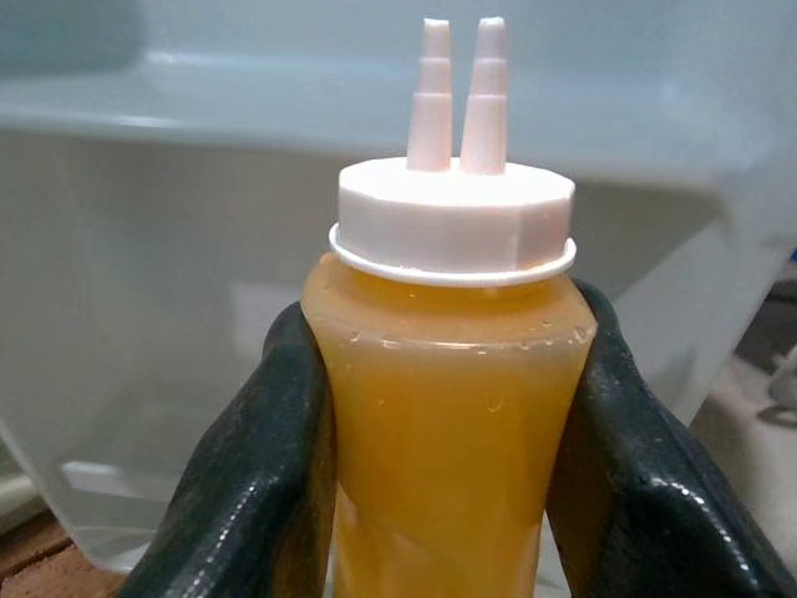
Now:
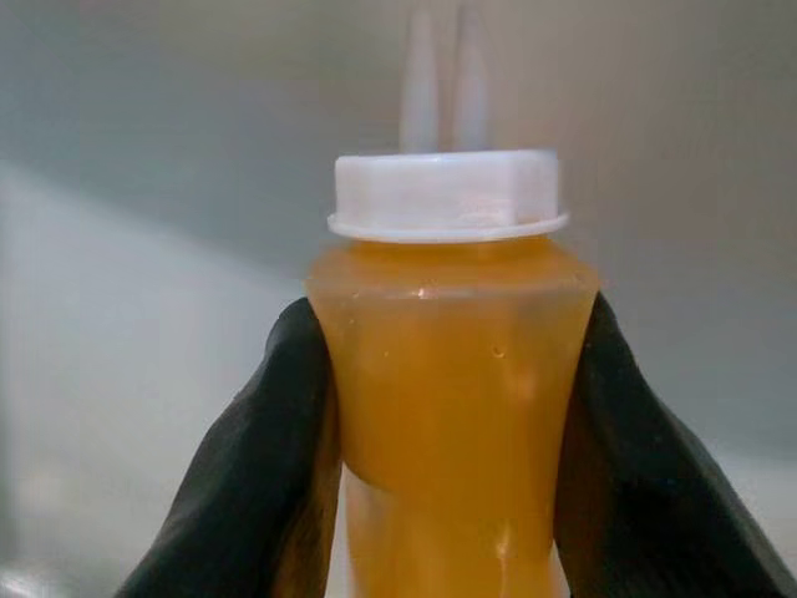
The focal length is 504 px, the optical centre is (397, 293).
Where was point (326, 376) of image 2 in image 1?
on the gripper
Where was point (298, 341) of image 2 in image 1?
on the gripper
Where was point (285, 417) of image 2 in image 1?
on the gripper
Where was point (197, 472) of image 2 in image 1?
on the gripper
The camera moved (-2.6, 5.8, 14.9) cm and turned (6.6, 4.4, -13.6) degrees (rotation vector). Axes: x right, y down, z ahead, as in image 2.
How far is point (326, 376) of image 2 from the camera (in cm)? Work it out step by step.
In image 1: it moves with the camera, so can't triangulate
Depth by eye ≈ 6.8 cm
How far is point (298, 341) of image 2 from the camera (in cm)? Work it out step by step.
In image 1: it moves with the camera, so can't triangulate
Depth by eye ≈ 7.0 cm
